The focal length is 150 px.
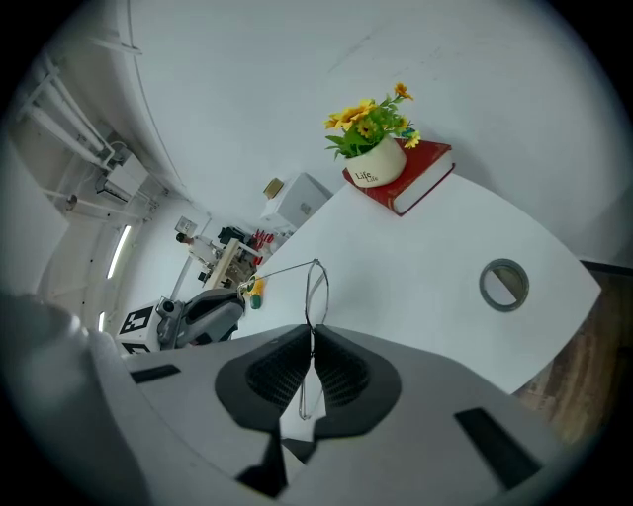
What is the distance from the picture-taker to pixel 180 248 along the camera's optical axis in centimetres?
367.5

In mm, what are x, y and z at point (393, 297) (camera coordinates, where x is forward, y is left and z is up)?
(216, -123, -73)

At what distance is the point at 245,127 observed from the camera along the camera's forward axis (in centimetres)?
60.8

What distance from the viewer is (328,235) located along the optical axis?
421 millimetres

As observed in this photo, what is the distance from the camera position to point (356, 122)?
0.207m

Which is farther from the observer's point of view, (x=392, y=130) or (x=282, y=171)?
(x=282, y=171)

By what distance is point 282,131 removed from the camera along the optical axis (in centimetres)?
57.2

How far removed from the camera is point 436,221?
21.4 centimetres

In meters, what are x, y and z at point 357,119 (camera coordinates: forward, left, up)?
(0.194, -0.069, 0.217)

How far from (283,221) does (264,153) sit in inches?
17.00

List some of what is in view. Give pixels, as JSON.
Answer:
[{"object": "grey ring", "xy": [503, 286]}]

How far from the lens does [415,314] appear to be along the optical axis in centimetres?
17.9

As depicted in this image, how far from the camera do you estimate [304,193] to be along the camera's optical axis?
78.5cm

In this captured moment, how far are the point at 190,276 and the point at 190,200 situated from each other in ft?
7.392

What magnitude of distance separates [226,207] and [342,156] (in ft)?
7.469

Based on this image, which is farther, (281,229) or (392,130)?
(281,229)

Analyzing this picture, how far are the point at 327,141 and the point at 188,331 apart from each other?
0.712 m

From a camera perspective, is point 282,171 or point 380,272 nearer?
point 380,272
